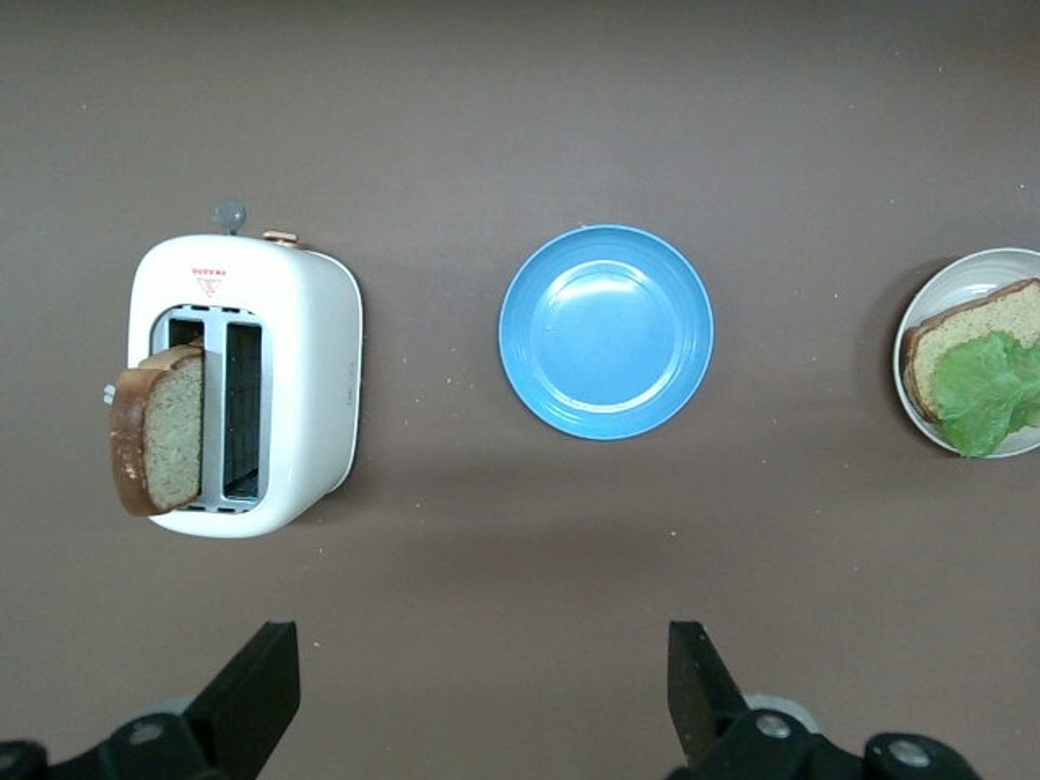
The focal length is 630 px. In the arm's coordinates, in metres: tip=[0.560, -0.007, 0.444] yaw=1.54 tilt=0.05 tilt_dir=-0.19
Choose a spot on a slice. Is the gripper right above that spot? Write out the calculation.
Slice: at (156, 405)
Going straight down, the gripper lands at: (519, 398)
Offset right in the image ≈ -0.224 m
Offset up in the image ≈ 0.028 m
Image right, in the arm's axes = (cos(yaw), sin(yaw)) = (cos(1.54), sin(1.54)) = (0.031, 1.000)
Image up, in the arm's axes = (-sin(yaw), cos(yaw)) = (-1.000, 0.031)
Move = offset right × image right + offset up × image up = -0.224 × (0.031, 1.000) + 0.028 × (-1.000, 0.031) = (-0.035, -0.223) m
Target = tip + move = (0.560, -0.007) + (-0.035, -0.223) = (0.525, -0.230) m
Length of the move = √((-0.035)² + (-0.223)²) = 0.226 m
Lined up (within 0.02 m)? 0.226 ≥ 0.02, so no
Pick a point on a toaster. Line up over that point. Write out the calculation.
Toaster: at (272, 307)
Going straight down, the gripper lands at: (519, 398)
Offset right in the image ≈ -0.170 m
Offset up in the image ≈ 0.088 m
Image right, in the arm's axes = (cos(yaw), sin(yaw)) = (cos(1.54), sin(1.54)) = (0.031, 1.000)
Image up, in the arm's axes = (-sin(yaw), cos(yaw)) = (-1.000, 0.031)
Move = offset right × image right + offset up × image up = -0.170 × (0.031, 1.000) + 0.088 × (-1.000, 0.031) = (-0.093, -0.167) m
Target = tip + move = (0.560, -0.007) + (-0.093, -0.167) = (0.467, -0.174) m
Length of the move = √((-0.093)² + (-0.167)²) = 0.191 m
Lined up before moving (within 0.02 m)? 0.191 ≥ 0.02, so no
